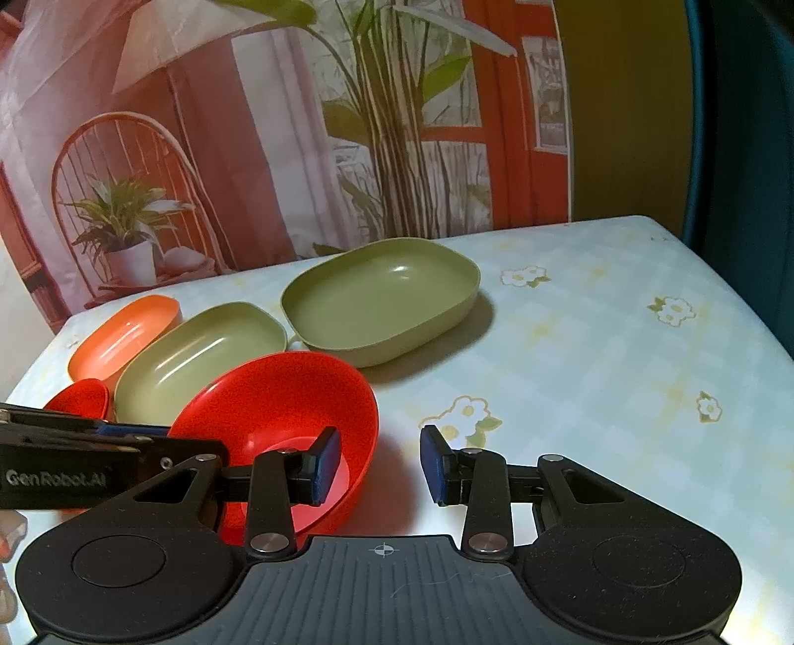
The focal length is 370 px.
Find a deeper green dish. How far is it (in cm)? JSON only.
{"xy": [373, 303], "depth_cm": 31.1}
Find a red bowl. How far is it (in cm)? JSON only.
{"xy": [277, 399], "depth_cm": 18.9}
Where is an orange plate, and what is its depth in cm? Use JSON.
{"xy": [130, 330], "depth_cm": 37.6}
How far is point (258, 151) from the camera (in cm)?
42.9
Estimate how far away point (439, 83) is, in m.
0.344
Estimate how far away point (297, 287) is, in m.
0.320
